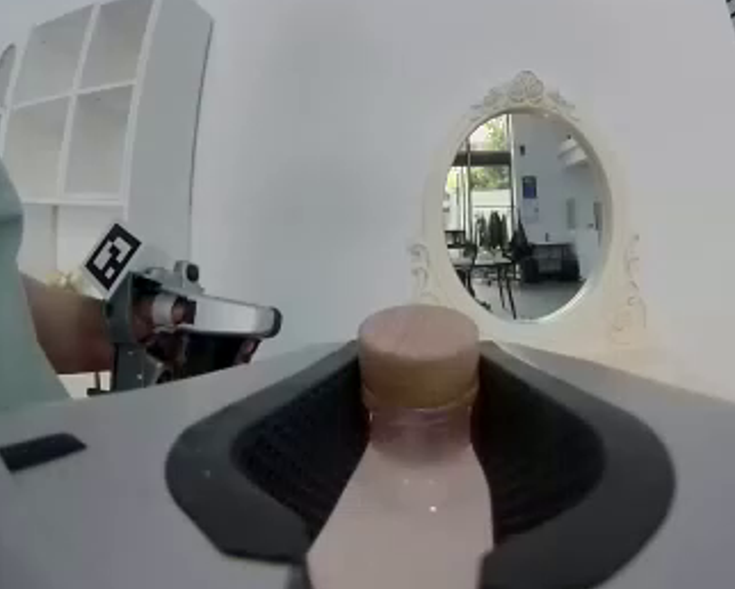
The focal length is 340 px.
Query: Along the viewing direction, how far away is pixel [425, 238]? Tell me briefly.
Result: From the viewpoint of this photo, pixel [425, 238] is 33.9 inches away.
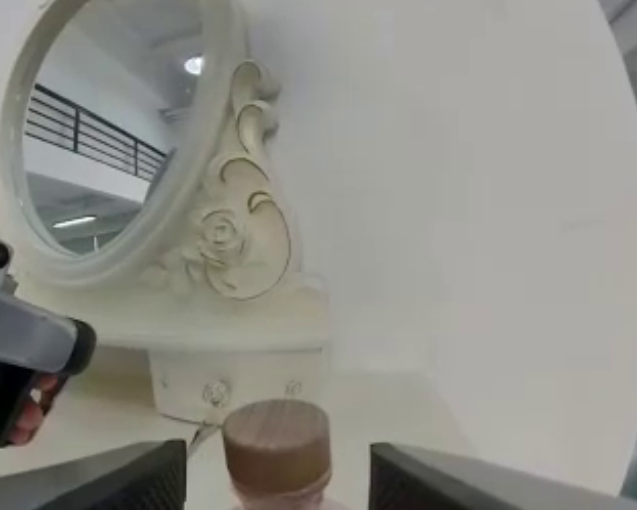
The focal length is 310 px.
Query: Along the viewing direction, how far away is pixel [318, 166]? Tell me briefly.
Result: From the viewpoint of this photo, pixel [318, 166] is 15.3 inches away.
